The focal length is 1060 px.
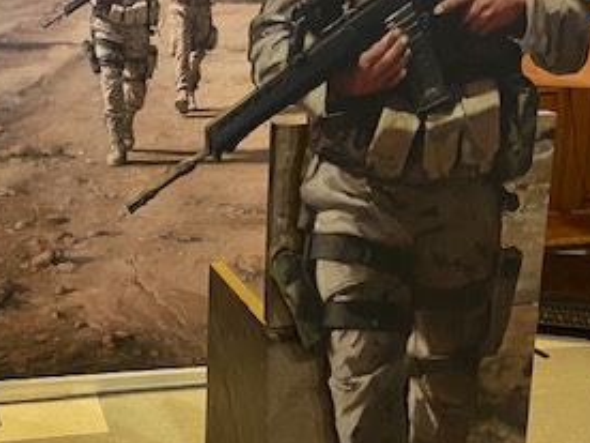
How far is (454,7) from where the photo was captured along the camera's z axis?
1768mm

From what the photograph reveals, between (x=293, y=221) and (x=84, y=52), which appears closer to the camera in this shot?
(x=293, y=221)

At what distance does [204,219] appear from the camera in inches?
114

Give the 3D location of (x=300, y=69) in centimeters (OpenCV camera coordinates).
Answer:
(1, -26, 180)

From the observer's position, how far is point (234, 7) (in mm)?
2785

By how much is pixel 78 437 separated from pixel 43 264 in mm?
454

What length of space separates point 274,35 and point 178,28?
990 millimetres

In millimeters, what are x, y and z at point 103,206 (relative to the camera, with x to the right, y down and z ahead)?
(-509, -39, 2789)

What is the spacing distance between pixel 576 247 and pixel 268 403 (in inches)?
110

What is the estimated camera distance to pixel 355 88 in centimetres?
178

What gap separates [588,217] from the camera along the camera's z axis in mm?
4383

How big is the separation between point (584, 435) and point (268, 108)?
58.8 inches

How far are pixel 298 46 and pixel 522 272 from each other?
1.94ft

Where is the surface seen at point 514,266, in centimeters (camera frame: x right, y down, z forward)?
(39, 8, 197)

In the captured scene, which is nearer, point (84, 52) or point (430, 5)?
point (430, 5)

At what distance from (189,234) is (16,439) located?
704 mm

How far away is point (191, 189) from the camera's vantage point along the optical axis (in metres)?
2.88

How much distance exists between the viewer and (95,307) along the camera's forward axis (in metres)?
2.86

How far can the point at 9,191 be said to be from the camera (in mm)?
2690

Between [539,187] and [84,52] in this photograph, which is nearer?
[539,187]

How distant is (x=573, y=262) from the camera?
4.00 m
